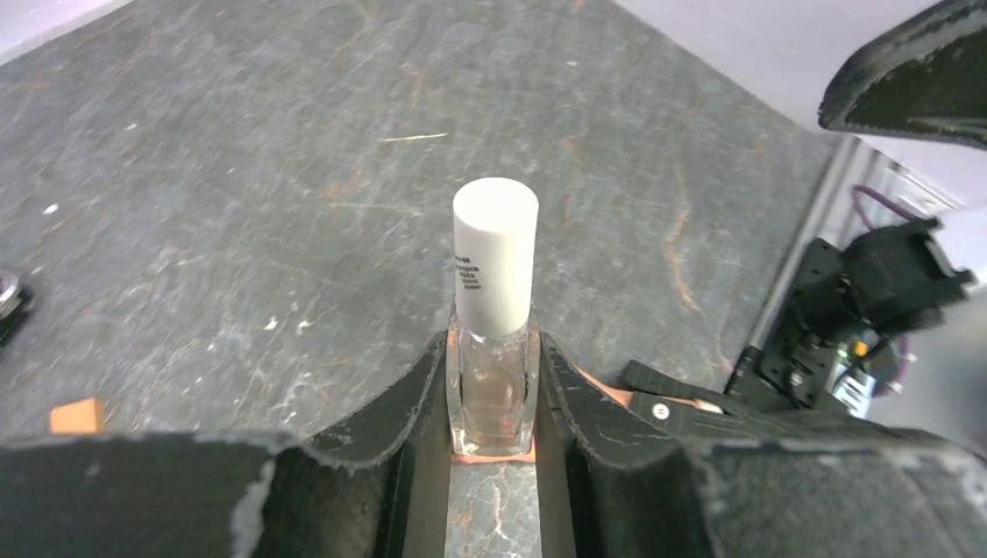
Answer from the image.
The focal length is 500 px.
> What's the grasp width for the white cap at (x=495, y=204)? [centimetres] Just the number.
1.4
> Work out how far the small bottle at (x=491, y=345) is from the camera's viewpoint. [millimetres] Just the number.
108
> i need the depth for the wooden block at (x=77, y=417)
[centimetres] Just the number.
33.9
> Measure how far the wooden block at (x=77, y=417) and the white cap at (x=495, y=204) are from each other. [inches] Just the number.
15.6
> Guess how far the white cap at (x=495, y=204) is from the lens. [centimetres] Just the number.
8.8
